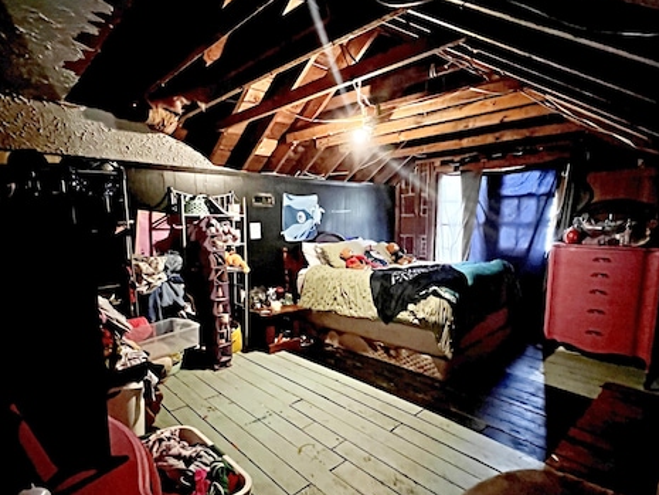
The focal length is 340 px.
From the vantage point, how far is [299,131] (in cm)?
458

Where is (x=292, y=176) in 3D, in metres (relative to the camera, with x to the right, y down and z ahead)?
(-0.55, -1.04, 5.29)

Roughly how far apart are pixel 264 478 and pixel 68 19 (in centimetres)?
277

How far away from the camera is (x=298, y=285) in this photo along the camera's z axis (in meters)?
4.90

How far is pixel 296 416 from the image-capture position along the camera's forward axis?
2.82 meters

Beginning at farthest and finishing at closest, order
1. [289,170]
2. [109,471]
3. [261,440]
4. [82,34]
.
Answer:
1. [289,170]
2. [261,440]
3. [82,34]
4. [109,471]

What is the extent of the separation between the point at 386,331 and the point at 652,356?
2587 mm

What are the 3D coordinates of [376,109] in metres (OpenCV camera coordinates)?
(0.50, -1.43, 3.77)

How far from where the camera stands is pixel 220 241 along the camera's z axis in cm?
396

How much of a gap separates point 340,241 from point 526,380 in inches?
128

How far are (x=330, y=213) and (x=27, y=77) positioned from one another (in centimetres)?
390

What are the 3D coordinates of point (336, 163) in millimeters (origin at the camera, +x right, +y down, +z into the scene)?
(116, -1283, 5523)

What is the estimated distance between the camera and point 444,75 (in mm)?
3301

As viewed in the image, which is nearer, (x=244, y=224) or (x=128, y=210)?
(x=128, y=210)

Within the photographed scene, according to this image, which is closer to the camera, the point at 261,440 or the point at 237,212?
the point at 261,440

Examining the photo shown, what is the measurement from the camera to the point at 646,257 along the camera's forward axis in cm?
347

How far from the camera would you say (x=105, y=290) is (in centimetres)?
302

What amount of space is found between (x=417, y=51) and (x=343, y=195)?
3.86 meters

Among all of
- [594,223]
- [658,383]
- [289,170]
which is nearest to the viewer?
[658,383]

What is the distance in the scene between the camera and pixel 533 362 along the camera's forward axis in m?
4.02

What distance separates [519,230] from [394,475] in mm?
4591

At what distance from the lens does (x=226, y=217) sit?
4.49m

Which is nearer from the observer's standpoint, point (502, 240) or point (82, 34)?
point (82, 34)
